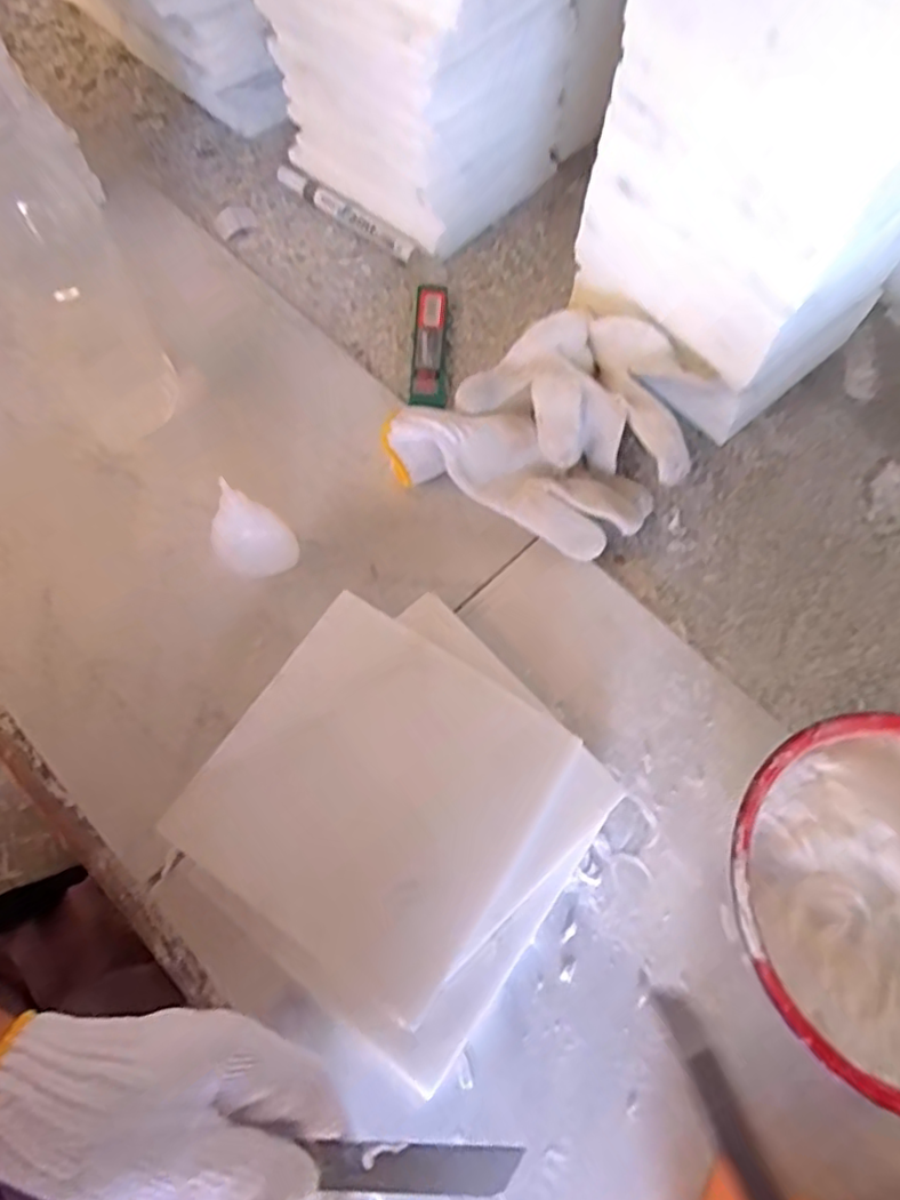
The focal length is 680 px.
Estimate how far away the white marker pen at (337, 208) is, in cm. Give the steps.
Opposite edges: (277, 169), (412, 255)
Actual size across the view ≈ 12.7 cm
Size in pixels = sqrt((412 - 277)^2 + (255 - 169)^2) = 160 px
Distance = focal length * actual size / size in pixels = 680 * 12.7 / 160 = 54.0 cm
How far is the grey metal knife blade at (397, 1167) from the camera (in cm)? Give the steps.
Opposite edges: (300, 1145), (526, 1151)
Actual size across the view ≈ 9.1 cm
Size in pixels = sqrt((526 - 300)^2 + (1151 - 1145)^2) = 226 px
Distance = focal length * actual size / size in pixels = 680 * 9.1 / 226 = 27.4 cm
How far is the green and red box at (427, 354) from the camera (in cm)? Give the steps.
Opposite edges: (435, 285), (428, 407)
Actual size across the view ≈ 8.8 cm
Size in pixels = sqrt((435 - 428)^2 + (407 - 285)^2) = 122 px
Distance = focal length * actual size / size in pixels = 680 * 8.8 / 122 = 49.0 cm
